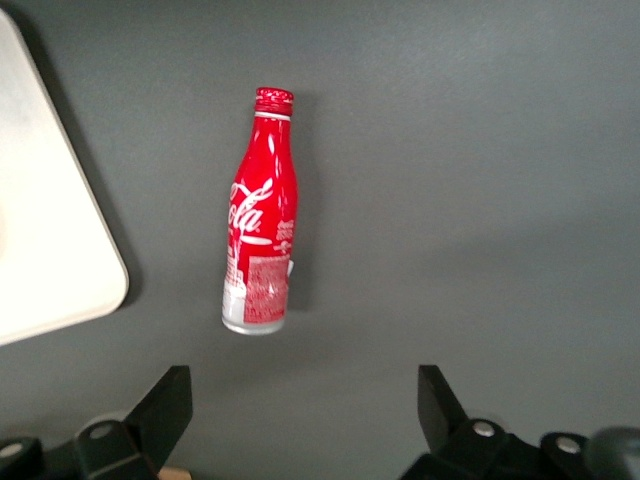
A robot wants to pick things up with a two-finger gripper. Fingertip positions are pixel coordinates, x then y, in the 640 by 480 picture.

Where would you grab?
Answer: [[221, 206], [310, 217]]

